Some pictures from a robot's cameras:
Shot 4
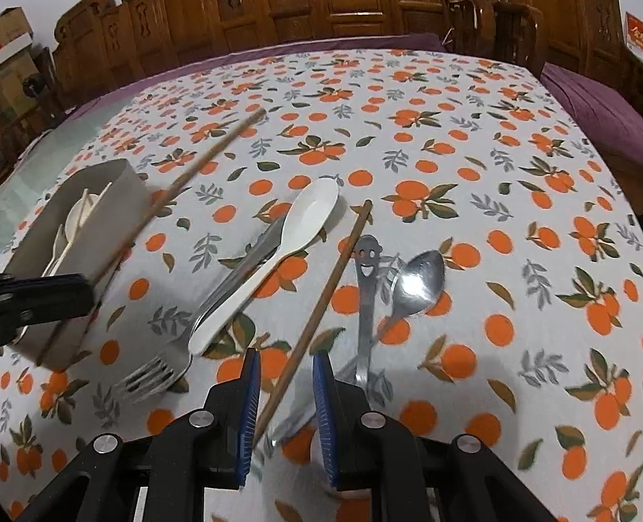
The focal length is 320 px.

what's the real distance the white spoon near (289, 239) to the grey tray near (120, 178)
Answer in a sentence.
The direct distance between the white spoon near (289, 239) and the grey tray near (120, 178) works out to 168mm.
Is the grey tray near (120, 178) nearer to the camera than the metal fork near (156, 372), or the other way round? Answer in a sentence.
Of the metal fork near (156, 372) and the grey tray near (120, 178), the lower depth value goes to the metal fork.
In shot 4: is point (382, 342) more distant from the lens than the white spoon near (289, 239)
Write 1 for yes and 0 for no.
0
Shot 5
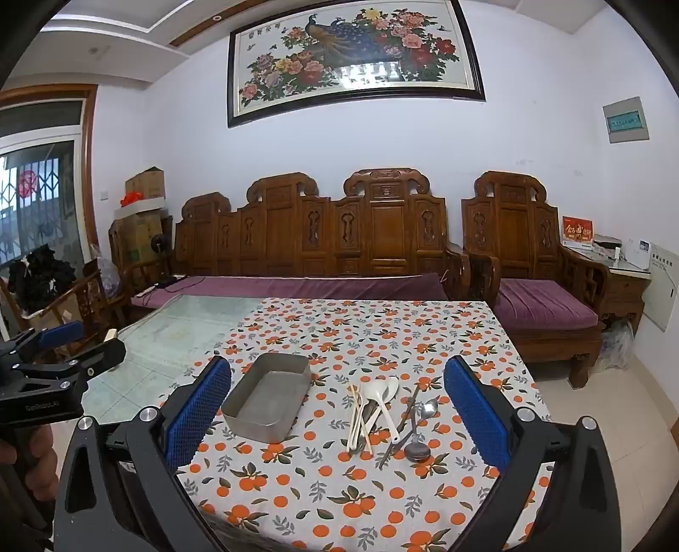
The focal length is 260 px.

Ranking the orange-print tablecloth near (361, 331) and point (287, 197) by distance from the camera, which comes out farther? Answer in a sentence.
Between the orange-print tablecloth near (361, 331) and point (287, 197), the more distant from the lens is point (287, 197).
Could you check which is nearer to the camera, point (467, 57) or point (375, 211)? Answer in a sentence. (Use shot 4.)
Of point (467, 57) and point (375, 211), the camera is closer to point (375, 211).
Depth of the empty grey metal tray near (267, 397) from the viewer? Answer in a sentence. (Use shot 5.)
From the lens, the empty grey metal tray near (267, 397) is about 499mm away.
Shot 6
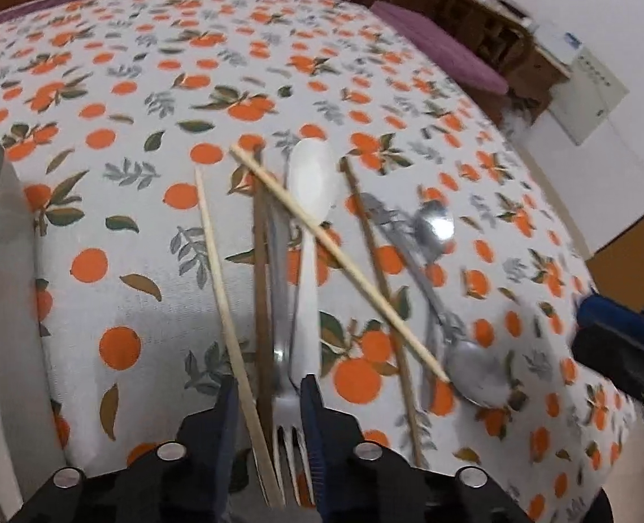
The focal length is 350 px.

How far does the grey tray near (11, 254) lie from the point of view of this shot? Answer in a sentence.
From the viewpoint of this photo, the grey tray near (11, 254) is 107mm away.
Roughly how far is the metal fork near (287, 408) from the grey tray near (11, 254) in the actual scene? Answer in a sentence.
The grey tray near (11, 254) lies at a distance from the metal fork near (287, 408) of about 146mm.
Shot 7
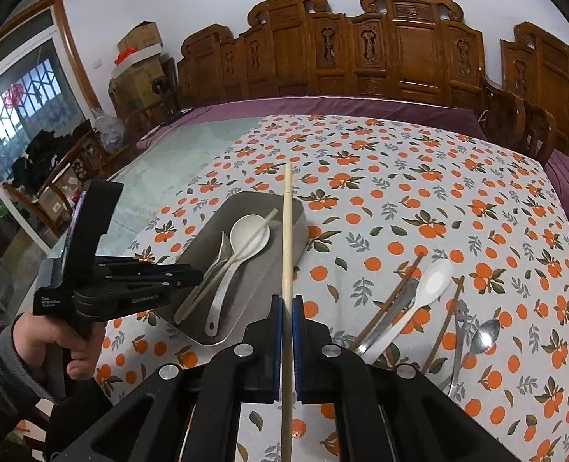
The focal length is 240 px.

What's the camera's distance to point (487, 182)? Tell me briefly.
From the lens, point (487, 182) is about 329mm away.
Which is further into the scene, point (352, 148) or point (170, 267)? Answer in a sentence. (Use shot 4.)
Of the two, point (352, 148) and point (170, 267), the farther is point (352, 148).
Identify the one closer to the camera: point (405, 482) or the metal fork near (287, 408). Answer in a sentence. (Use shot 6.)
Between point (405, 482) and the metal fork near (287, 408), the lens is nearest to point (405, 482).
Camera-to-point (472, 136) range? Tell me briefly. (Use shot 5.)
The camera is separated from point (472, 136) by 1262mm.
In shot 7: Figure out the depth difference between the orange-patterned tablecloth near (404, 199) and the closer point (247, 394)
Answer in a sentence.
The range offset of the orange-patterned tablecloth near (404, 199) beyond point (247, 394) is 278mm.
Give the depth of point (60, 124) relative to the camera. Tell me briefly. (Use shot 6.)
The z-distance from the camera to point (60, 124) is 191mm.
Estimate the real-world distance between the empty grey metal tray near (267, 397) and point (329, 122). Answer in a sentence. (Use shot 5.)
Measured in 3D, the distance from the empty grey metal tray near (267, 397) to point (329, 122) is 1610mm.
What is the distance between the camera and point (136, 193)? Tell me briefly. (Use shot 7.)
Point (136, 193) lies at roughly 594mm from the camera.
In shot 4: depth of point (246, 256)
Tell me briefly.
Along the camera's viewing axis, point (246, 256) is 223mm out.
